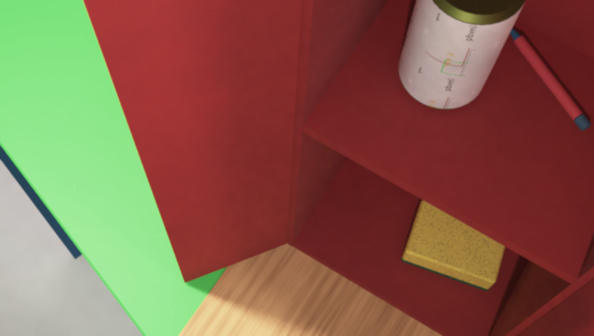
(1) what is distance of the sponge at pixel (x=452, y=248) to the camera
Answer in centimetres. Digits only.
Solution: 82.8
(2) Tell me the distance from the viewpoint to the pen at pixel (x=550, y=80). Answer in centimetres. Digits only.
Solution: 61.5
(3) Kindly provide the distance between the point at (x=117, y=176) and the point at (x=463, y=271). Answer in centimetres. Digits only.
Solution: 38.5
